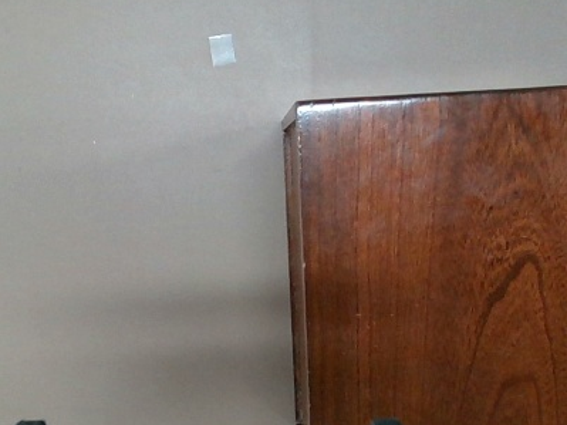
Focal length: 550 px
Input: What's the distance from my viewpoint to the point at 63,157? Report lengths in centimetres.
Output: ~57.4 cm
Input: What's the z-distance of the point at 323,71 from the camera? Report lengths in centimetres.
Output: ~58.3 cm
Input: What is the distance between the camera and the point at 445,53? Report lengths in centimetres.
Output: ~58.9 cm
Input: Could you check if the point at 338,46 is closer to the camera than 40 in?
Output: yes
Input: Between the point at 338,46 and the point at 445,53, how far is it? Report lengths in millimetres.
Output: ~109 mm
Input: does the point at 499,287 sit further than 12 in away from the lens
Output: yes
